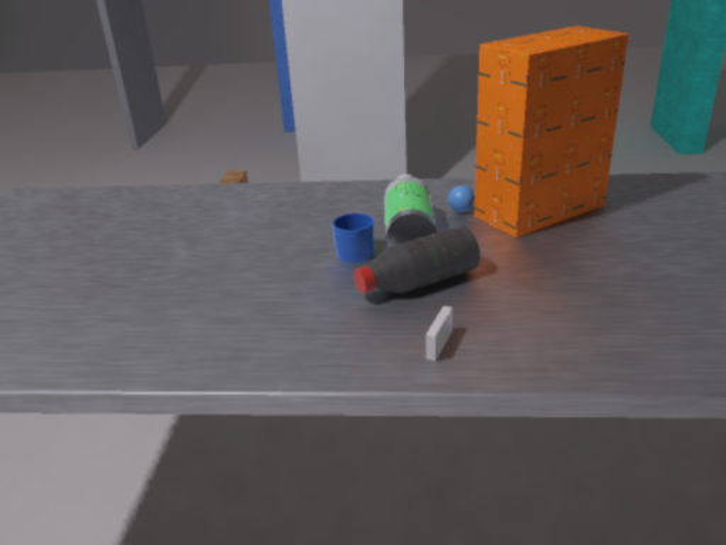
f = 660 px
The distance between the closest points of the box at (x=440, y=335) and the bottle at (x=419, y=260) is 2.8 inches.
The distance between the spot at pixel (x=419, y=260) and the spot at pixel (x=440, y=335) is 4.8 inches.
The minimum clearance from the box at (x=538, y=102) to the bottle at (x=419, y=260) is 4.2 inches.
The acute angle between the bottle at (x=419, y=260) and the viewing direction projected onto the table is 64 deg.
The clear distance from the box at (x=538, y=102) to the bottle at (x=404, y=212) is 2.6 inches.
